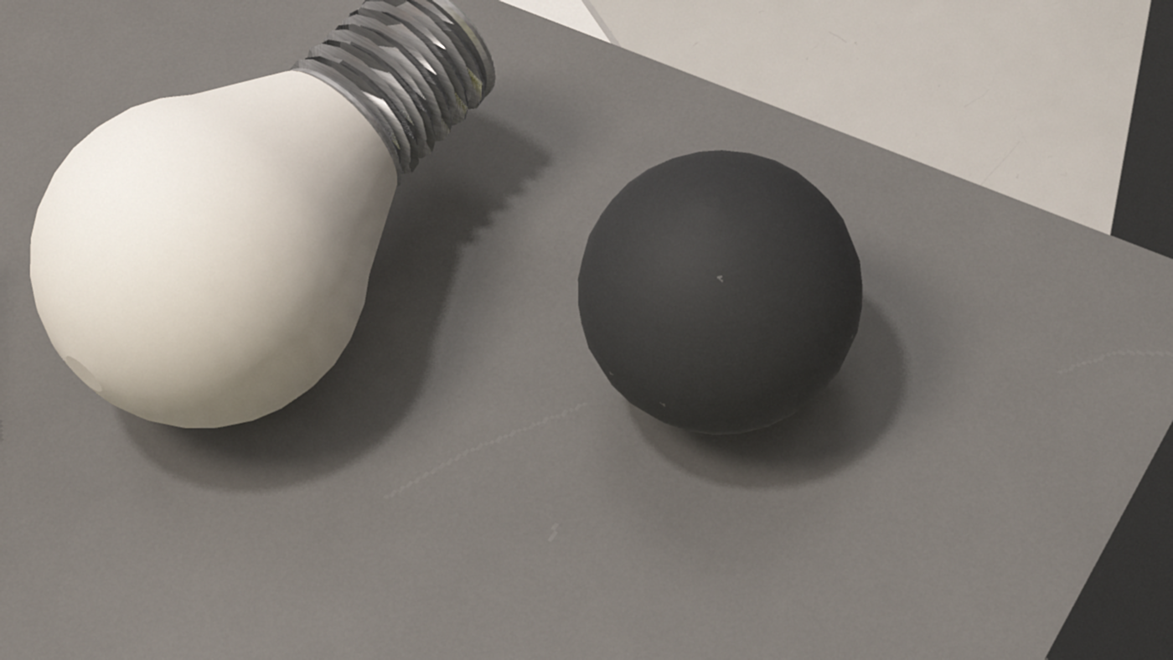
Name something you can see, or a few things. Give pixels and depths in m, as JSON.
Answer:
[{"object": "bulb", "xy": [246, 218], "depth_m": 0.294}]

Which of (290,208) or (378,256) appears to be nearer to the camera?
(290,208)

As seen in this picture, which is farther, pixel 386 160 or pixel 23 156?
pixel 23 156

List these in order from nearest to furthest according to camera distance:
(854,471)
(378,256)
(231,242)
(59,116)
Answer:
1. (231,242)
2. (854,471)
3. (378,256)
4. (59,116)

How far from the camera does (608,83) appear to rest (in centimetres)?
36.6

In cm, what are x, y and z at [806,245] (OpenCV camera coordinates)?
(3.1, -1.2, 29.2)

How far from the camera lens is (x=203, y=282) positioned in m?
0.292

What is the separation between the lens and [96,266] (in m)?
0.294

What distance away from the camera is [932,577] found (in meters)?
0.302

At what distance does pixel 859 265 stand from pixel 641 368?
0.037 m

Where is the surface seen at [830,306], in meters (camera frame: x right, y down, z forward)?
(0.035, -0.003, 0.294)

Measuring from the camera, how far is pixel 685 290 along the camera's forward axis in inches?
11.36

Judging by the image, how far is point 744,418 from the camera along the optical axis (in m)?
0.299

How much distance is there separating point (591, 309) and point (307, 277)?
0.042 metres

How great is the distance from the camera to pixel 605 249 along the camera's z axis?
0.298m

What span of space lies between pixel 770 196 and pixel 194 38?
13.8 cm

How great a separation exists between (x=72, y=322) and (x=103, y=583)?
0.141ft

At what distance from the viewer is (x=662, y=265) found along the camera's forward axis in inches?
11.42
